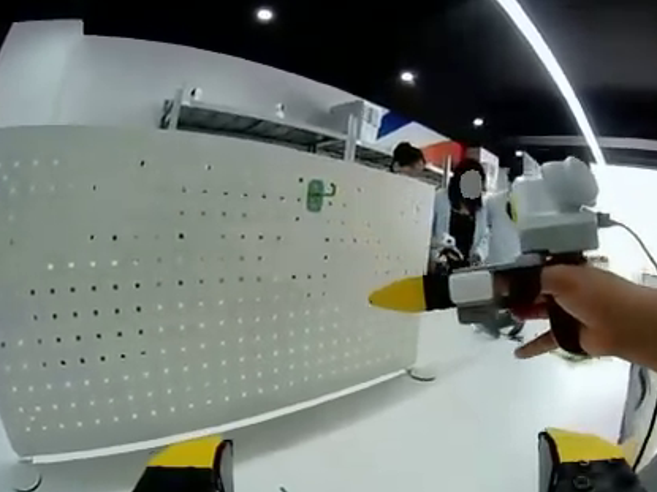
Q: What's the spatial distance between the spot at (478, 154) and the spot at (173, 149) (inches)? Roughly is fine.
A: The distance is about 210 in.
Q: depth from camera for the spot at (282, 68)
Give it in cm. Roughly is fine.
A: Approximately 300 cm.
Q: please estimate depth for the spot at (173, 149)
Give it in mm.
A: Roughly 333 mm from the viewpoint.
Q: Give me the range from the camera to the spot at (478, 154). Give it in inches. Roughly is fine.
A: 190 in, roughly.
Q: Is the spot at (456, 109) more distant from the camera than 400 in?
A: No
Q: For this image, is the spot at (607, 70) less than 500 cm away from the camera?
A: Yes
